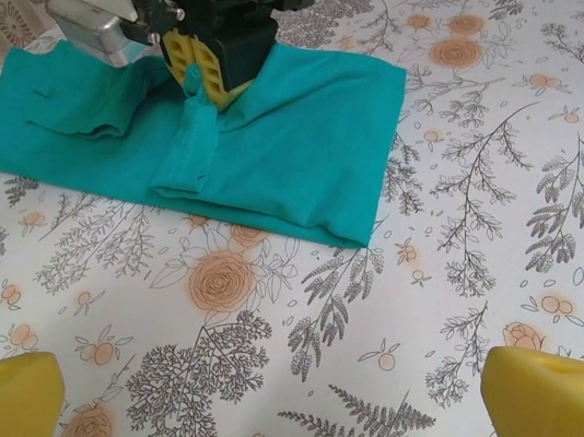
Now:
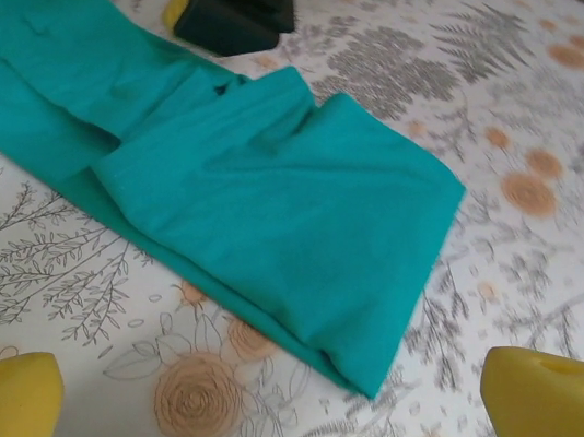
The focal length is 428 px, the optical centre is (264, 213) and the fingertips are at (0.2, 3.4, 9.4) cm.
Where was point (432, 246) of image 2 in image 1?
[385, 119]
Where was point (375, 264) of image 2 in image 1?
[340, 147]
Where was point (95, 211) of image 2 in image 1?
[115, 192]
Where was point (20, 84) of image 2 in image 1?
[45, 132]
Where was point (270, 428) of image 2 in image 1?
[278, 282]
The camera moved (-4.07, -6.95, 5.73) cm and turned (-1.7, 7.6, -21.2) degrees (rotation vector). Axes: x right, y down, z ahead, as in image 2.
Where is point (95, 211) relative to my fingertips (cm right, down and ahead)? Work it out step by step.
In image 1: (115, 192)
Lens distortion: small
With the camera's turn undone = (115, 192) rotated by (1.7, -7.6, 21.2) degrees = (70, 112)
Disparity in y = 112 − 211 = -99 px
Pixels from centre = 112 − 213 = -101 px
Depth = (focal length × move down − pixels from centre × move ahead) ÷ disparity = (428 × (-6.95) − (-101) × 5.73) ÷ (-99) = (-2974.6 − (-578.73)) ÷ (-99) = -2395.87 ÷ (-99) = 24.2 cm
Right of the camera = (x − centre x) × depth ÷ focal length = (95 − 264) × 24.2 ÷ 428 = -9.6 cm
Down from the camera = (y − centre y) × depth ÷ focal length = (211 − 213) × 24.2 ÷ 428 = -0.1 cm
From the fingertips = (right, down, depth) − fingertips = (-9.6, -0.1, 24.2) − (0.2, 3.4, 9.4) = (-9.8, -3.5, 14.8) cm
Would the fingertips close on that exact spot? no
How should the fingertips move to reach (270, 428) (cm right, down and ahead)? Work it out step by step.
In image 1: (278, 282)
Lens distortion: small
With the camera's turn undone = (278, 282) rotated by (1.7, -7.6, 21.2) degrees = (199, 260)
Disparity in y = 260 − 428 = -168 px
Pixels from centre = 260 − 213 = 47 px
Depth = (focal length × move down − pixels from centre × move ahead) ÷ disparity = (428 × (-6.95) − 47 × 5.73) ÷ (-168) = (-2974.6 − 269.31) ÷ (-168) = -3243.91 ÷ (-168) = 19.3 cm
Right of the camera = (x − centre x) × depth ÷ focal length = (270 − 264) × 19.3 ÷ 428 = 0.3 cm
Down from the camera = (y − centre y) × depth ÷ focal length = (428 − 213) × 19.3 ÷ 428 = 9.7 cm
From the fingertips = (right, down, depth) − fingertips = (0.3, 9.7, 19.3) − (0.2, 3.4, 9.4) = (0.1, 6.3, 9.9) cm
Would the fingertips close on that exact spot? no
